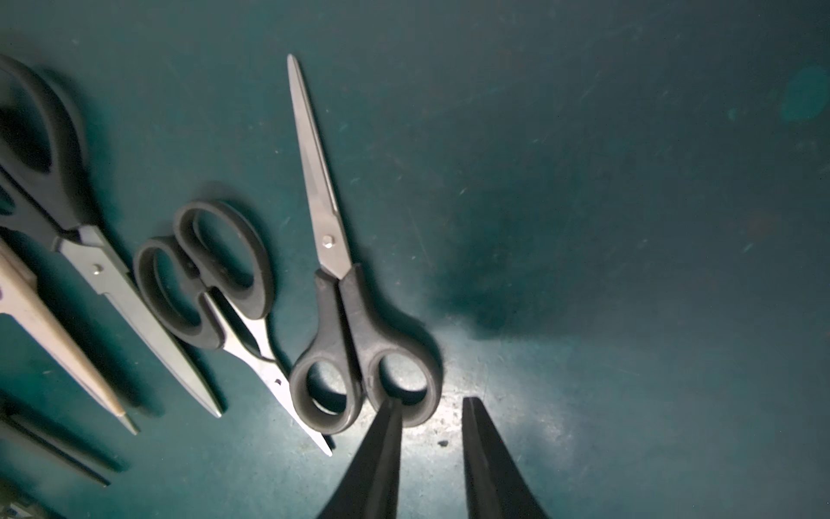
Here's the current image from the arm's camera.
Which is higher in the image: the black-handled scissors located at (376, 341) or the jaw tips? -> The black-handled scissors located at (376, 341) is higher in the image.
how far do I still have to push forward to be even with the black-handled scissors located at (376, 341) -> The black-handled scissors located at (376, 341) is 0.029 meters ahead.
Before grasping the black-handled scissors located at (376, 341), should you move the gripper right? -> no
